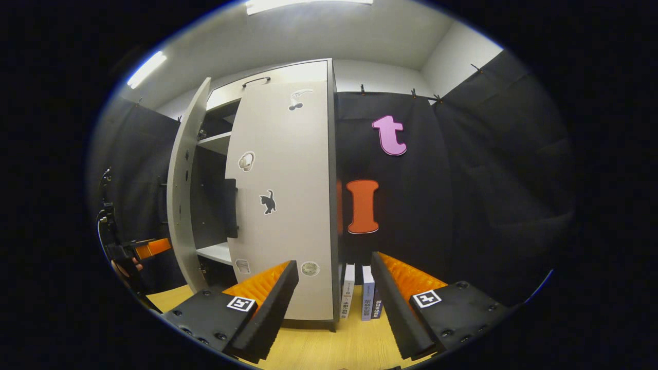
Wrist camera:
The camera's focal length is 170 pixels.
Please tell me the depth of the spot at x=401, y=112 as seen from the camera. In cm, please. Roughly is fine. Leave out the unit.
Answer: 86
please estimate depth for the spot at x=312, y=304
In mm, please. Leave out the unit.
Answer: 357
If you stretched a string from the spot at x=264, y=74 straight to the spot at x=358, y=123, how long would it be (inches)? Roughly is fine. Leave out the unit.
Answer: 23
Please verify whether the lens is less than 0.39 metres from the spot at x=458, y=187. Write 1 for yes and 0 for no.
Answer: 0
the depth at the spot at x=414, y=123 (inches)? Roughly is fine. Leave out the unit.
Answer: 33
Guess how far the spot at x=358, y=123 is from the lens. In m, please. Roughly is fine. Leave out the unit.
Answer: 0.85
